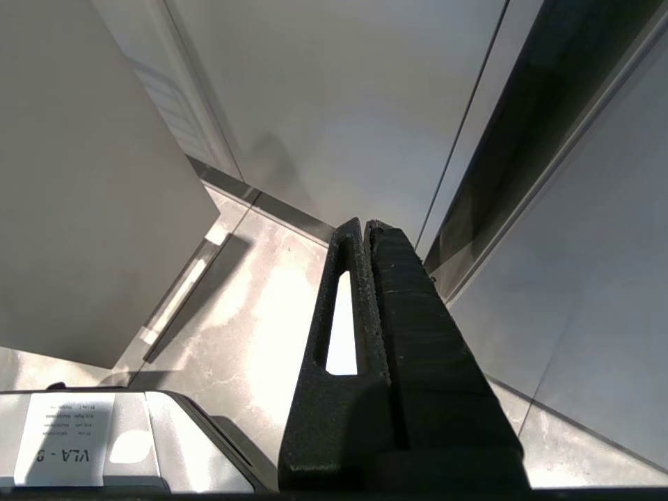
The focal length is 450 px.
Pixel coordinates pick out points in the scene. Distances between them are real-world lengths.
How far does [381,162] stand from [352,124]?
58 millimetres

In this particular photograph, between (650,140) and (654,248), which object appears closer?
(650,140)

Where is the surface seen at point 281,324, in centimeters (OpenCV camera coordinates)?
(-9.4, 13.0, 77.8)

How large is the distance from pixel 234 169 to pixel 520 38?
0.544 m

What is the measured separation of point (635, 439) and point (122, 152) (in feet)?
2.444

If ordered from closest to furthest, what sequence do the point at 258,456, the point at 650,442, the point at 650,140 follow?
the point at 650,140, the point at 650,442, the point at 258,456

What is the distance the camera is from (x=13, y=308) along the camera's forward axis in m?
0.444

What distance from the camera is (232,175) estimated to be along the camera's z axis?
2.533 ft

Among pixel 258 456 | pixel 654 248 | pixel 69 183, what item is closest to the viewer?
pixel 654 248

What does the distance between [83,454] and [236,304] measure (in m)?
0.360

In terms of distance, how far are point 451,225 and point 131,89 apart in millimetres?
394

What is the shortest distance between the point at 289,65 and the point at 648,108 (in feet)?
1.033

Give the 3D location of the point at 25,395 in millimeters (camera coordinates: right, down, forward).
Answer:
(-359, 168, 506)

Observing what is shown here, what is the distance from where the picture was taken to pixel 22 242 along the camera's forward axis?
0.417 m

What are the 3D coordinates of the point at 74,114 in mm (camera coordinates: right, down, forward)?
(-241, -126, 407)

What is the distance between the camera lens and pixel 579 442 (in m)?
0.712

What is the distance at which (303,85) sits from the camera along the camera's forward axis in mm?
446

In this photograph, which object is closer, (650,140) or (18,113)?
(650,140)

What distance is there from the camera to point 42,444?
0.478 metres

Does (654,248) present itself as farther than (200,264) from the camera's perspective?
No

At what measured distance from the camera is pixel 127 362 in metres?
0.759

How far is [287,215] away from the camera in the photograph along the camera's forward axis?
0.865 m

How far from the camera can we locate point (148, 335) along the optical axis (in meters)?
0.776
